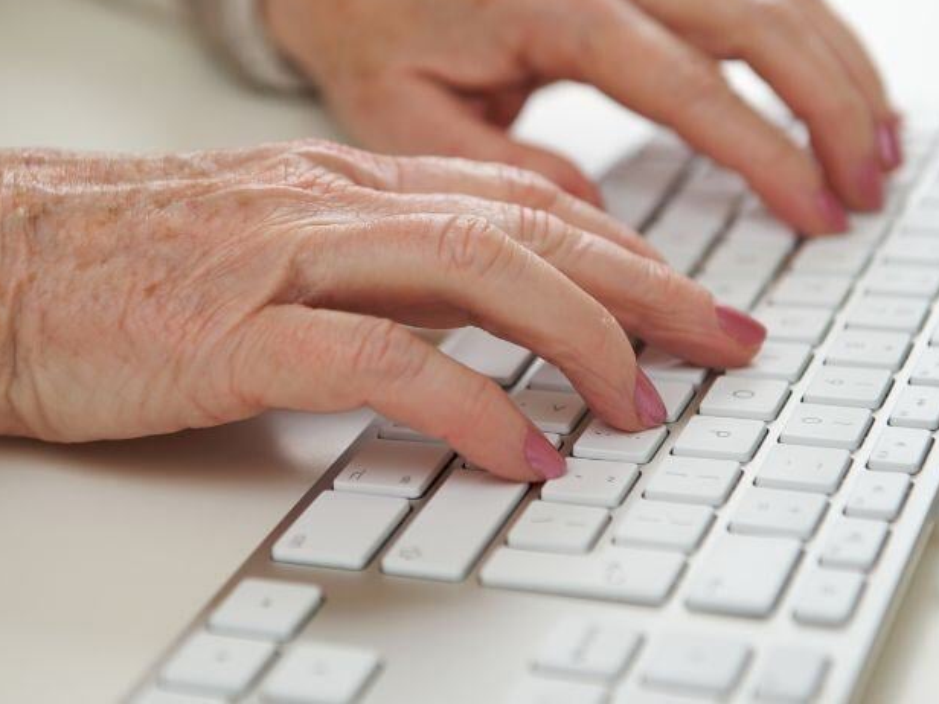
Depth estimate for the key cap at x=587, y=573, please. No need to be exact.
Around 40 cm
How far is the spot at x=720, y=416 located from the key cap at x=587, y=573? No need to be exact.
Around 6 cm
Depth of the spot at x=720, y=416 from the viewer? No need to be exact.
Around 44 cm
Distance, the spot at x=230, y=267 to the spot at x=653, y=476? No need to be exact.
Around 8 cm
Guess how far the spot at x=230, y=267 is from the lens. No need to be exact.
Around 45 cm
